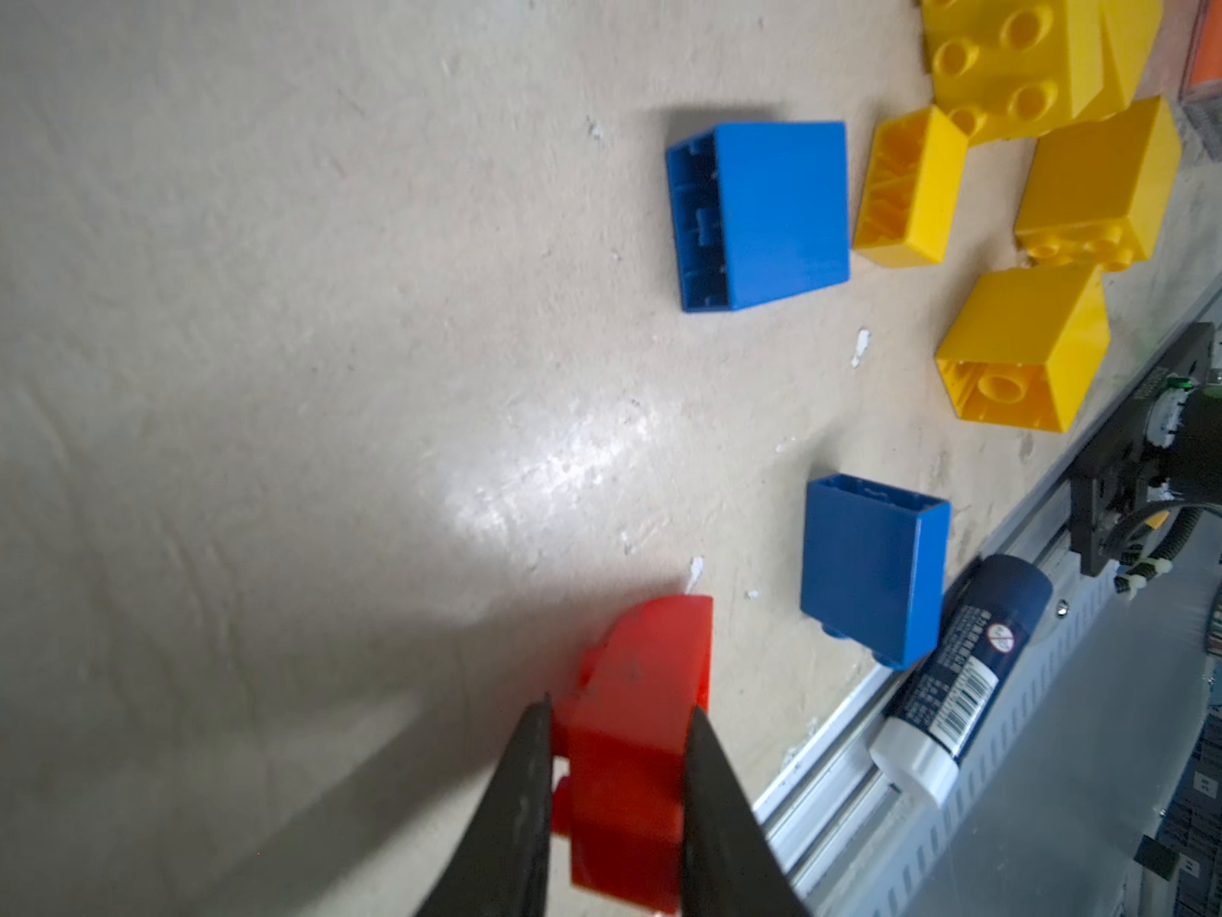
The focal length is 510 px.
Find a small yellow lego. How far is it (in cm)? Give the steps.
Location: (917, 154)
Opposite edges: (866, 177), (957, 196)
Size in pixels = sqrt((957 - 866)**2 + (196 - 177)**2) = 93 px
Physical size ~ 2.4 cm
Distance from the camera = focal length * physical size / size in pixels = 510 * 2.4 / 93 = 13.2 cm
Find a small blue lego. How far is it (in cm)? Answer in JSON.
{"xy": [760, 179], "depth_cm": 10.0}
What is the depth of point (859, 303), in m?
0.15
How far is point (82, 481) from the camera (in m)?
0.07
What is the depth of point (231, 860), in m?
0.08
